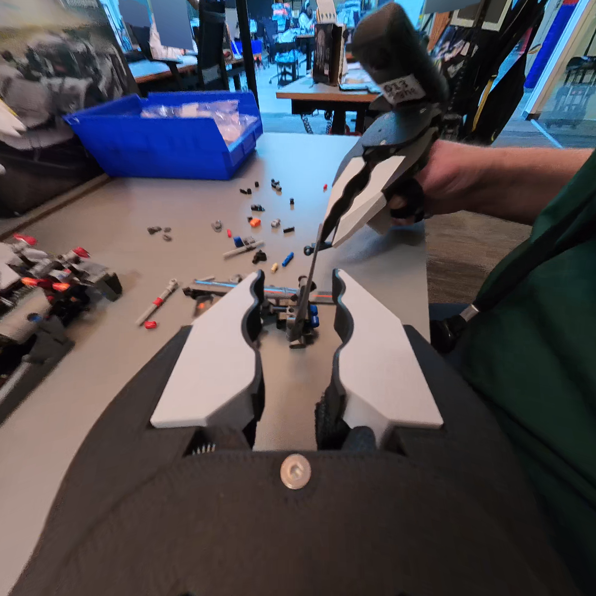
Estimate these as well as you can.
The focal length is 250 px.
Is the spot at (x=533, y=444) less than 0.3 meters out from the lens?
Yes
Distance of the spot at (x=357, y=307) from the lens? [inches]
Roughly 4.0 inches
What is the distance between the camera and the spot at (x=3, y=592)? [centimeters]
Roughly 13.1 centimeters
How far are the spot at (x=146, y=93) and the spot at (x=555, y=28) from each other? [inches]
Roughly 172.4 inches
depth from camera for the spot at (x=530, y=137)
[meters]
Roughly 2.668 meters
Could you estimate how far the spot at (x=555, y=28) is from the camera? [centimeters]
Roughly 279.0 centimeters
